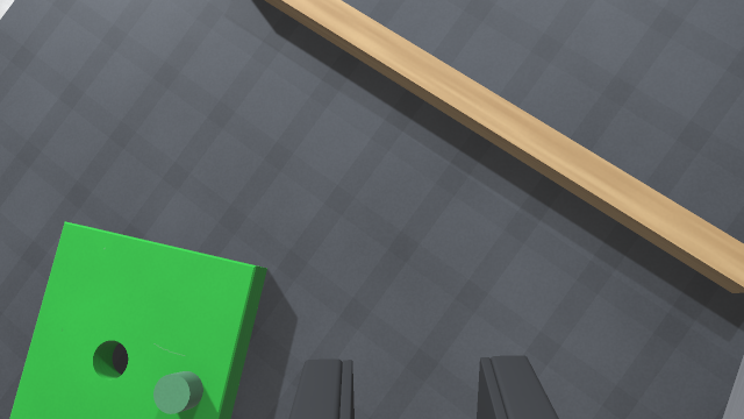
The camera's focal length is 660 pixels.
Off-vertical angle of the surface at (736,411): 0 deg
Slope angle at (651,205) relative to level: 0 deg
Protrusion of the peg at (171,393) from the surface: 0.9cm
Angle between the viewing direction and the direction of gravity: 13 deg
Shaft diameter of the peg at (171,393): 1.1cm
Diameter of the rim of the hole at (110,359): 1.2cm
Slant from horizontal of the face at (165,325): 0 deg
